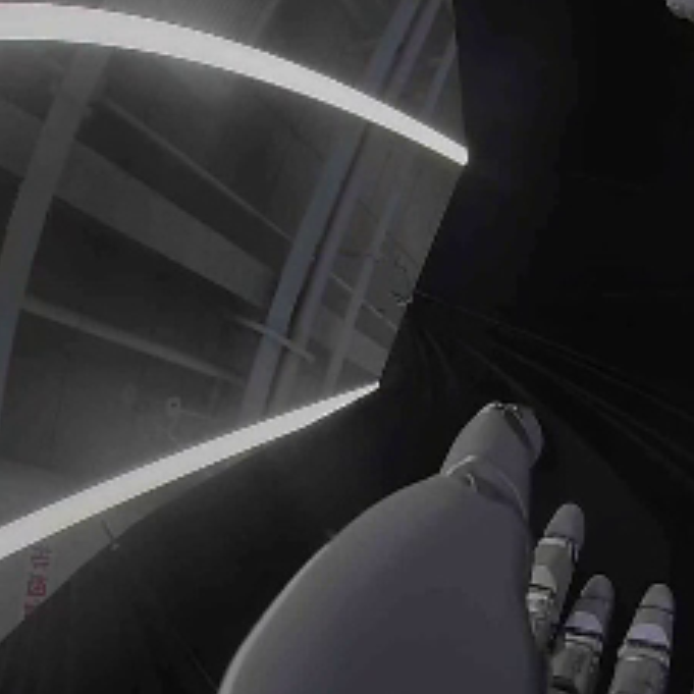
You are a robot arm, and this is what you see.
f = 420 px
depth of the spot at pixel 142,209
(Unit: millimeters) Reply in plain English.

From where the picture was taken, the spot at pixel 142,209 is about 1824 mm away.

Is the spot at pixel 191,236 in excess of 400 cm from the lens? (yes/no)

no

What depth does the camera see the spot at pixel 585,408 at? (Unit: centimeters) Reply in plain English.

The z-distance from the camera to the spot at pixel 585,408 is 90.6 cm.

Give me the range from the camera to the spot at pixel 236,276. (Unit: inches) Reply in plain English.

The depth of the spot at pixel 236,276 is 86.9 in.

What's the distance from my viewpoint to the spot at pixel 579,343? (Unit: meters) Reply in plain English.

The depth of the spot at pixel 579,343 is 1.039 m.

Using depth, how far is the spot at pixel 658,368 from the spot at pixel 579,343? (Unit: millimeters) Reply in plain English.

The segment joining the spot at pixel 658,368 and the spot at pixel 579,343 has a length of 229 mm.

